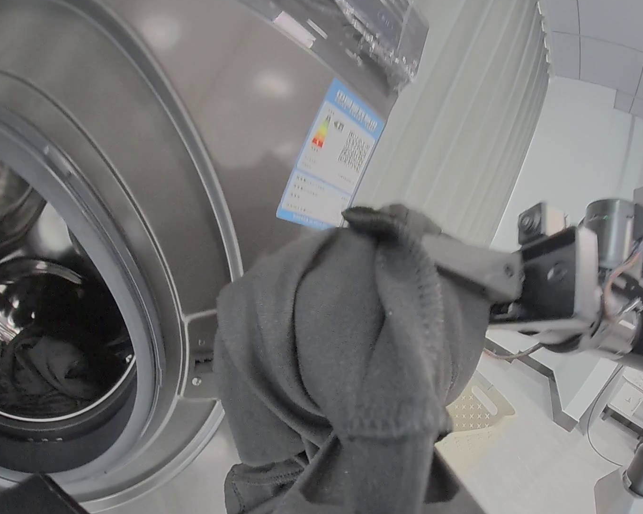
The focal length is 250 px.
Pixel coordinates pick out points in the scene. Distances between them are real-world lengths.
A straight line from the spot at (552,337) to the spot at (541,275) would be 5.2 centimetres long.
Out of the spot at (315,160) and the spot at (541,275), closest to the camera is the spot at (541,275).
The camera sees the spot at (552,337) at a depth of 10.5 centimetres.
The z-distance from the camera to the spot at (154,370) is 16.8 centimetres.
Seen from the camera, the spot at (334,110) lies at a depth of 17.1 centimetres.
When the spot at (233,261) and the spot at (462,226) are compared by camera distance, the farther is the spot at (462,226).
